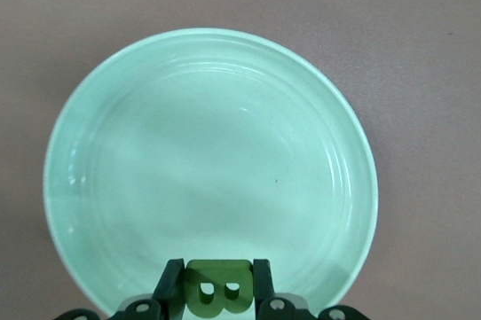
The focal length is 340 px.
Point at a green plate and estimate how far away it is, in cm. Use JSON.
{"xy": [206, 144], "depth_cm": 21.7}
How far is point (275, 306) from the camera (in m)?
0.12
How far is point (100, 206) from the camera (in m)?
0.23
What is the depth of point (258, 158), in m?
0.22
